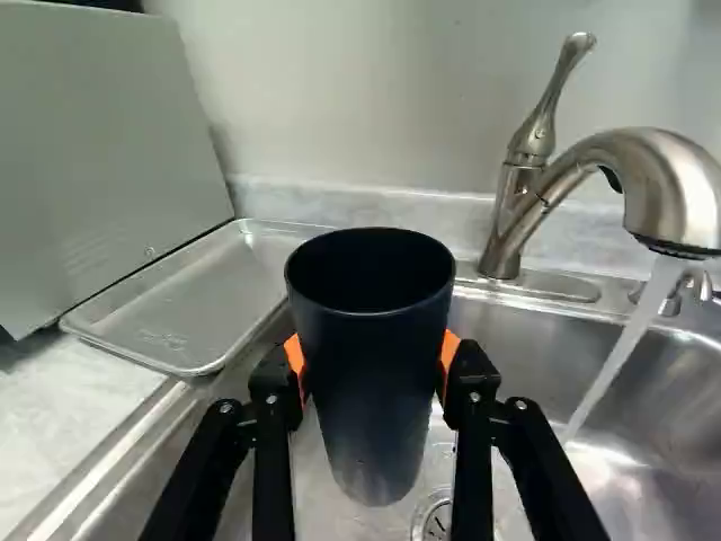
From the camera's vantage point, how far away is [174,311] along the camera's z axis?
1.125 ft

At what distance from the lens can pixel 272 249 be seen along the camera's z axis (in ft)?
1.55

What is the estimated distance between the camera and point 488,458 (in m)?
0.10

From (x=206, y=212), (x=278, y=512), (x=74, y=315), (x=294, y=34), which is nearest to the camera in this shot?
(x=278, y=512)

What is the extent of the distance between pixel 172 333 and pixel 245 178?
33.8cm

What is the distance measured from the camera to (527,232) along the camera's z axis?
0.998 feet

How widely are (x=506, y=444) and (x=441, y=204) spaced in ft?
1.24

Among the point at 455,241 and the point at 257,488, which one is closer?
the point at 257,488

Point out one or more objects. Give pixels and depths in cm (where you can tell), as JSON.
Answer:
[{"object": "metal tray", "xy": [179, 315], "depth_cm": 33.7}, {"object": "drain", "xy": [437, 520], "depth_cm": 34.1}, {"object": "dark cup", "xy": [372, 373]}, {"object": "sink", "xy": [664, 411], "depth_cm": 32.3}]

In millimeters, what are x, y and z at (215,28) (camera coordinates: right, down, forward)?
(-242, -400, 409)

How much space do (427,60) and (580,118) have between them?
0.21m

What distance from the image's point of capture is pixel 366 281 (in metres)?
0.14

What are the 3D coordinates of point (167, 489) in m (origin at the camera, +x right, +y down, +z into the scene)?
(-0.068, 0.069, 0.088)

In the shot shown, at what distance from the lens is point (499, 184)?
32.4cm

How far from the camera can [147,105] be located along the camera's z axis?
1.148 ft

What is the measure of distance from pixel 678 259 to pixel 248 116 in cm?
57.8

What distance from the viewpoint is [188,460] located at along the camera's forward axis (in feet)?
0.32

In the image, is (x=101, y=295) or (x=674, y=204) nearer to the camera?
(x=674, y=204)
